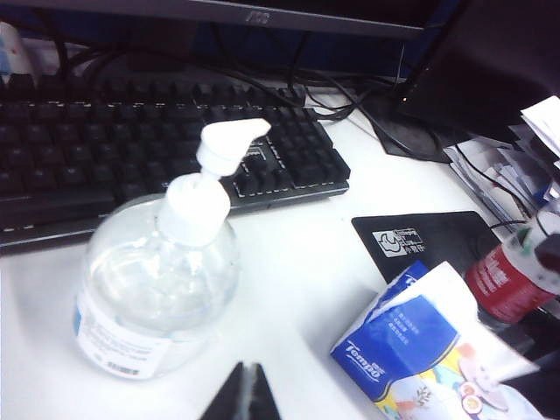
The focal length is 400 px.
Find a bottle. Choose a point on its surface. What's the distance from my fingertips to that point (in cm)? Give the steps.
Where the fingertips would meet: at (248, 370), depth ≈ 9.5 cm
Bottle: at (160, 279), depth ≈ 19.6 cm
Forward = object depth − fingertip depth = 19.6 − 9.5 = 10.1 cm
Right of the fingertips ≈ -5.3 cm
Down from the fingertips ≈ -0.4 cm
Distance = √(forward² + right² + down²) = √(10.1² + (-5.3)² + (-0.4)²) = 11.4 cm
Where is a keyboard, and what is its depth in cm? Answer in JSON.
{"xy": [84, 150], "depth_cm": 28.4}
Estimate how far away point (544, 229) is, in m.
0.319
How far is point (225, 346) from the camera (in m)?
0.279
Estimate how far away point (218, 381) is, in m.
0.262
